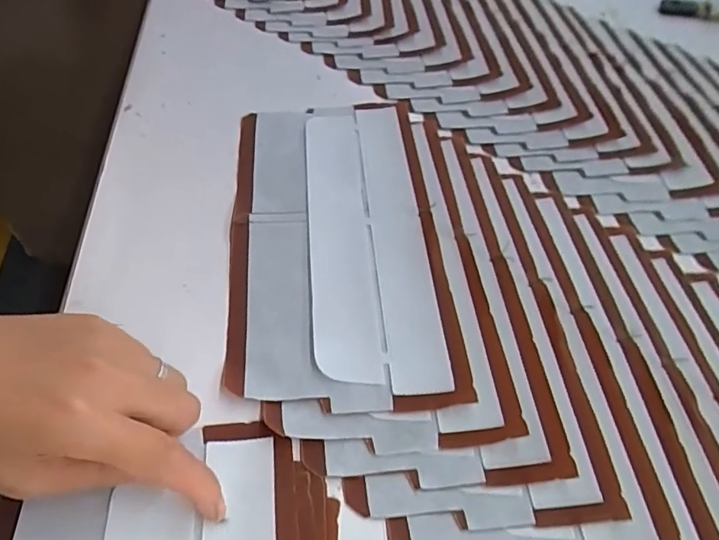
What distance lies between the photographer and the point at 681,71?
1.418ft

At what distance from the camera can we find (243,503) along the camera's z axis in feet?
0.739

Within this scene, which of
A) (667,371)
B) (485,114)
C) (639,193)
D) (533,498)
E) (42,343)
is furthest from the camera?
(485,114)

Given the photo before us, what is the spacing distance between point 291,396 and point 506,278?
13.9 centimetres

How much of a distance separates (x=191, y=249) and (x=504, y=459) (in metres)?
0.629

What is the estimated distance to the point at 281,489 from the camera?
0.231 m

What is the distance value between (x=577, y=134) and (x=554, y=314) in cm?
16.6

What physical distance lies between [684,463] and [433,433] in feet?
0.379

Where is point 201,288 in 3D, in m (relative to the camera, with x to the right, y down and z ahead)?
(-0.243, 0.028, 0.782)

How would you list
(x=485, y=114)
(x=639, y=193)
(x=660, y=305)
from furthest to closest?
(x=485, y=114), (x=639, y=193), (x=660, y=305)

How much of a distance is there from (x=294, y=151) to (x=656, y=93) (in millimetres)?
286

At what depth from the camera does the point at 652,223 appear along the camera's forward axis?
0.350 metres

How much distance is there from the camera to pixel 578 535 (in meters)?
0.229

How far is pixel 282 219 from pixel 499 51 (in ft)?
0.769

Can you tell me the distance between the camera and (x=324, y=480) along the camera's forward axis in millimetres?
237

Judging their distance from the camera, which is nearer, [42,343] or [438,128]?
[42,343]

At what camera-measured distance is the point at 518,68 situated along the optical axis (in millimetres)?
408

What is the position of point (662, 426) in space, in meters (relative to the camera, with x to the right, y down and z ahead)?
(0.146, 0.075, 0.252)

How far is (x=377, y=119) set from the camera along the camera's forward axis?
389mm

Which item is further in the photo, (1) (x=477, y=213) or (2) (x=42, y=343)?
(1) (x=477, y=213)

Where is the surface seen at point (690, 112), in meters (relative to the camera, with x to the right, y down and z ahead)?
(0.249, -0.118, 0.395)

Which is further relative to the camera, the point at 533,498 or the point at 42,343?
the point at 533,498

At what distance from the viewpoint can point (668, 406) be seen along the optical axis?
25.9 cm
